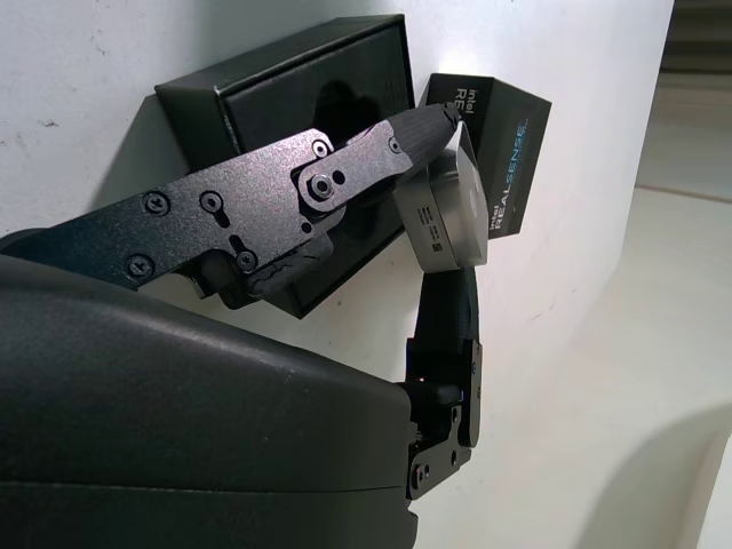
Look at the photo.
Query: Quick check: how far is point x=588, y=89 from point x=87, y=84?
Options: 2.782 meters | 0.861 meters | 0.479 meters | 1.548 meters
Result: 0.479 meters
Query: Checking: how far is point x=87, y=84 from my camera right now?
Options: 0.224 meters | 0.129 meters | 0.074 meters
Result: 0.129 meters
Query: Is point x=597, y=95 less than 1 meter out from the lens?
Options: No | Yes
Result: Yes
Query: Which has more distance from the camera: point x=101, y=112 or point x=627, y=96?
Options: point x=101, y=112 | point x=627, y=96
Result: point x=627, y=96
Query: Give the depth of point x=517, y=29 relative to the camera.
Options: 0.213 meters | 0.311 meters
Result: 0.311 meters
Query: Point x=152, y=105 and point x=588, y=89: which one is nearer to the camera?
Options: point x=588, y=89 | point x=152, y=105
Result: point x=152, y=105
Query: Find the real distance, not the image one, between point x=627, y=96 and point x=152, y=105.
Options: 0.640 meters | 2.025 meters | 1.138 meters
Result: 0.640 meters
